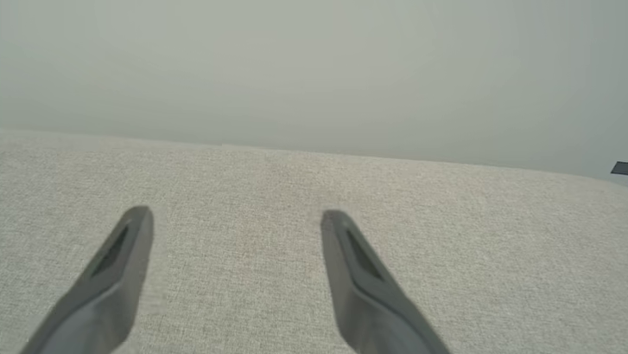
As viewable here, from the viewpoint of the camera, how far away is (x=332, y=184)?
39.1 cm

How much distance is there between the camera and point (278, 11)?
0.542 m

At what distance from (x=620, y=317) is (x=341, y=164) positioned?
22.7 centimetres

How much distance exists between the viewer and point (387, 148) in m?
0.646

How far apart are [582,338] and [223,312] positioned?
0.221 meters

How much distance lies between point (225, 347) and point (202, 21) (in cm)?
44.9

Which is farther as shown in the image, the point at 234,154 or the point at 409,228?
the point at 234,154

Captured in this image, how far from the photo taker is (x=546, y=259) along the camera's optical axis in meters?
0.354

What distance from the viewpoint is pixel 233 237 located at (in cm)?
31.1

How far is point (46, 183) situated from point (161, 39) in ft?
1.026

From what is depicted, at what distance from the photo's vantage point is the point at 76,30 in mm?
558

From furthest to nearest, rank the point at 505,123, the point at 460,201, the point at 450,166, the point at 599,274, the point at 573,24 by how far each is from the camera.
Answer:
the point at 505,123
the point at 573,24
the point at 450,166
the point at 460,201
the point at 599,274

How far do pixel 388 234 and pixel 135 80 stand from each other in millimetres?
451

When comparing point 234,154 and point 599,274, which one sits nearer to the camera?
point 599,274

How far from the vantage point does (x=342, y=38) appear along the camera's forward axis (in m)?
0.561

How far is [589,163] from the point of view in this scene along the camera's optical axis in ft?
2.150

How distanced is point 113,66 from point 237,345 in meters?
0.504

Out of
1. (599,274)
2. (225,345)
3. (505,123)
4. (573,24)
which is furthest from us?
(505,123)

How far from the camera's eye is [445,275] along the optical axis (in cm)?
31.7

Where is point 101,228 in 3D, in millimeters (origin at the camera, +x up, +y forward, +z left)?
(-39, 292, 157)

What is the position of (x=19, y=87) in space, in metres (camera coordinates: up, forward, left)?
(0.147, 0.608, 0.475)

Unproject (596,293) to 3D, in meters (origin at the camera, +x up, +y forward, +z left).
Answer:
(-0.080, 0.332, -0.190)

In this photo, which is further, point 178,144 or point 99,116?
point 99,116
